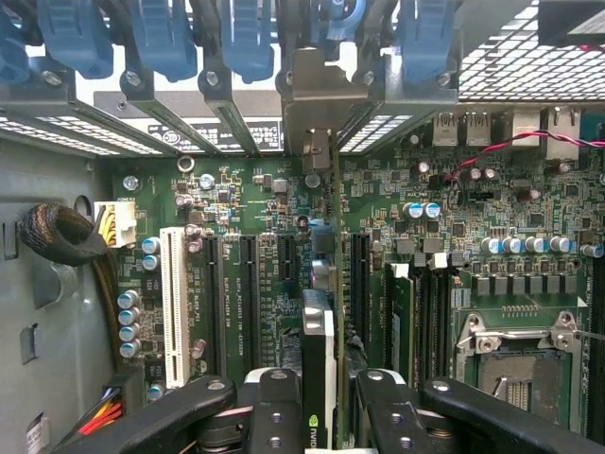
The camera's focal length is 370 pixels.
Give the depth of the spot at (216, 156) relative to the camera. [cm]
Estimated at 20.5 cm.
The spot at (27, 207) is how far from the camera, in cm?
Roughly 14.8 cm.
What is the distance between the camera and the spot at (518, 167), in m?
About 0.211 m from the camera.
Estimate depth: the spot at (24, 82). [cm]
I'd say 9.4 cm.
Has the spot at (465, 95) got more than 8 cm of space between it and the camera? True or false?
true
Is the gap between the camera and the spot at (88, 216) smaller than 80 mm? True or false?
false
